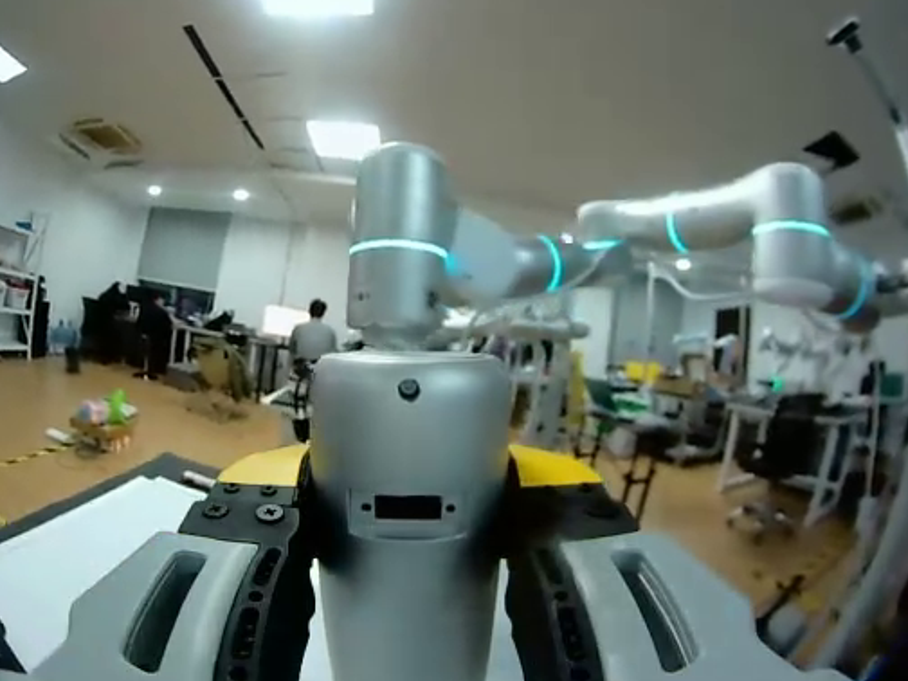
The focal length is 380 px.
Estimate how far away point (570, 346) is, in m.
2.006
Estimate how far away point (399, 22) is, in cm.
170.6
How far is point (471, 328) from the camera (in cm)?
142.1
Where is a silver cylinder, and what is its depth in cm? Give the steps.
Position in the image: (404, 204)
Opposite edges: (354, 241), (448, 249)
Size in pixels = √((448 − 354)² + (249 − 241)²) = 94 px
Actual size ≈ 9.0 cm
Distance = focal length × actual size / size in pixels = 380 × 9.0 / 94 = 36.4 cm
